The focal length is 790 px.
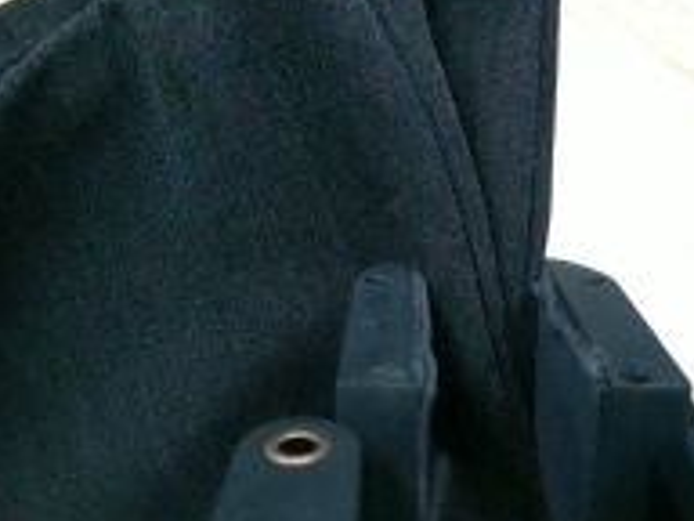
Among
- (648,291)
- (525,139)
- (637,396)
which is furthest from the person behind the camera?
(648,291)

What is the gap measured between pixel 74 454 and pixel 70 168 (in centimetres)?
4.9

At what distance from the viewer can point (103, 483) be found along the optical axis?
0.136m

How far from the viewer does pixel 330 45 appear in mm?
109

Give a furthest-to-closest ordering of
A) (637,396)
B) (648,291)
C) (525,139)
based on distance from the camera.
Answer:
(648,291) > (525,139) > (637,396)

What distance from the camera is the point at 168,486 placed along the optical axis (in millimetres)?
133

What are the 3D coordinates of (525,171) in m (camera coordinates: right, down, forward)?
(0.024, -0.012, 0.105)

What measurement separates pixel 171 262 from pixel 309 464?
0.067 metres

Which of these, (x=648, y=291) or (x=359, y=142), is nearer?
(x=359, y=142)

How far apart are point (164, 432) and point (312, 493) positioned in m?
0.076

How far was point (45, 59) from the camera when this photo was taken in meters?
0.116

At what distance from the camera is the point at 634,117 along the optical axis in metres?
0.278

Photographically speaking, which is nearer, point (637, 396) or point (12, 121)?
point (637, 396)

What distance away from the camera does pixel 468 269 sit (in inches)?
4.13

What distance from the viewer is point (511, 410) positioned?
0.103 meters

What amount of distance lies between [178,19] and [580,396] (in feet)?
0.257

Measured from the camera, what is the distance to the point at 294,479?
0.207 feet

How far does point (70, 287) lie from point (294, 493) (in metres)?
0.079

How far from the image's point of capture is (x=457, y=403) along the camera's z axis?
0.108 m

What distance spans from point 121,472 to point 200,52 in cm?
7.0

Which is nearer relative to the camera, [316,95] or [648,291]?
[316,95]

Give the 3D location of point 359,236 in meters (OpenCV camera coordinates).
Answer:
(0.002, -0.003, 0.113)

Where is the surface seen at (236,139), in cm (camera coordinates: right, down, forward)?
(-1.6, -1.8, 11.8)
